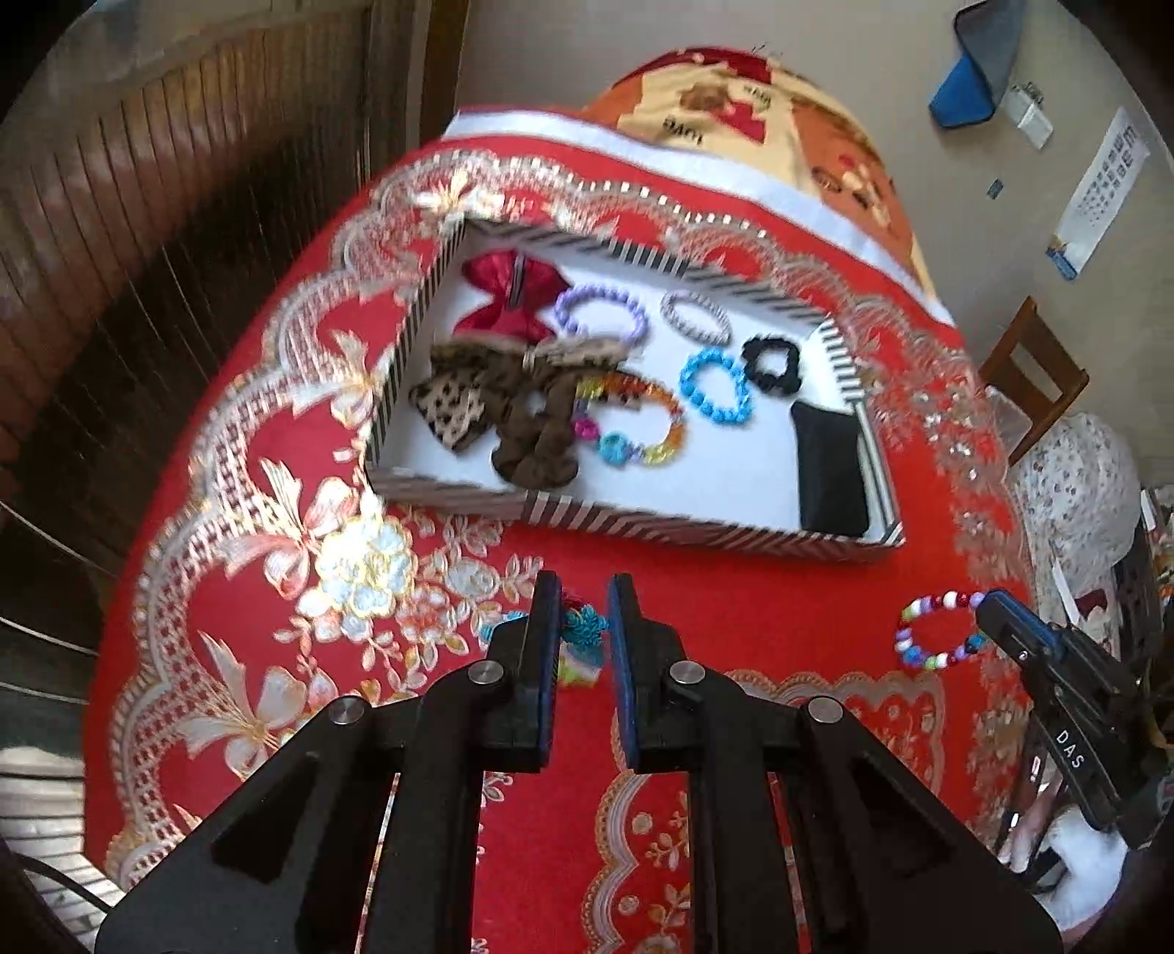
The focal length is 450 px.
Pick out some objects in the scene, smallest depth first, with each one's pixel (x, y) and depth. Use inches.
striped box: [398, 484], 7.8 in
brown scrunchie: [527, 395], 9.9 in
black pouch: [833, 500], 10.1 in
multicolored bead bracelet: [625, 389], 11.0 in
red hair bow: [519, 285], 11.1 in
blue bead bracelet: [739, 414], 11.7 in
multicolored bead bracelet: [569, 300], 12.2 in
black scrunchie: [788, 383], 12.7 in
multicolored bead bracelet: [722, 337], 13.0 in

